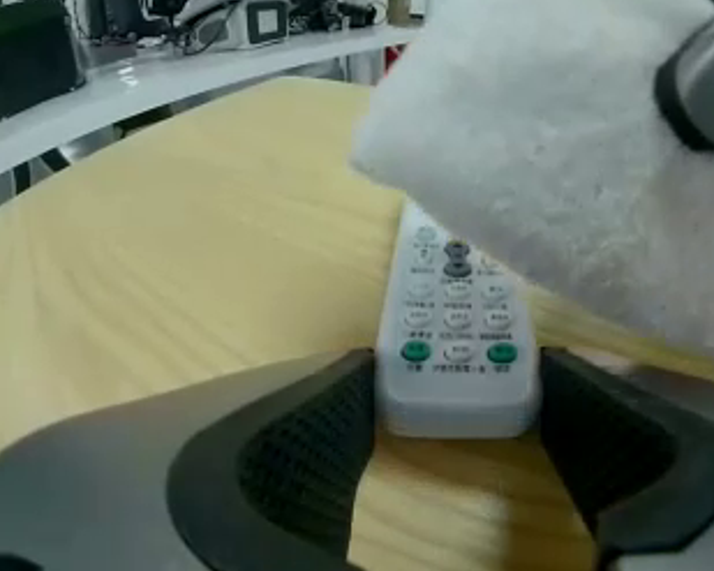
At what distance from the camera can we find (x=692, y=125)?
0.041 m

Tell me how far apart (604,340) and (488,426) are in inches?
2.68

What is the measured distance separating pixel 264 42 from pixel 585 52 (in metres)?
1.283

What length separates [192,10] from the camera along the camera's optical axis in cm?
92.2

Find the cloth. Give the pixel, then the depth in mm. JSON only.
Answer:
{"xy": [604, 176], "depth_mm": 53}

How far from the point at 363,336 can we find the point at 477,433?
5.4cm

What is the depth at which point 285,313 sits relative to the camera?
15.0cm

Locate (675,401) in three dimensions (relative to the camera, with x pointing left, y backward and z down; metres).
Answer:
(-0.062, -0.055, 0.029)

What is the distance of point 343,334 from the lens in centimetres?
13.8

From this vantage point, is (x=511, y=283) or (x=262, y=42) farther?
(x=262, y=42)

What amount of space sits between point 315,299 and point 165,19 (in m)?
5.284

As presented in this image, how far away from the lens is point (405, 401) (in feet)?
0.312

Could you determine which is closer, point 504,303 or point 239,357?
point 504,303

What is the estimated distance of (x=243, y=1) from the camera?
864mm

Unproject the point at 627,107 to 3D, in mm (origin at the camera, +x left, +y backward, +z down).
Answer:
(-51, -47, -32)

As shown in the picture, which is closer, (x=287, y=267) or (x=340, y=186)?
(x=287, y=267)

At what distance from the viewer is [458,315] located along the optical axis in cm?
10.3

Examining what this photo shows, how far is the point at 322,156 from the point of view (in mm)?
235
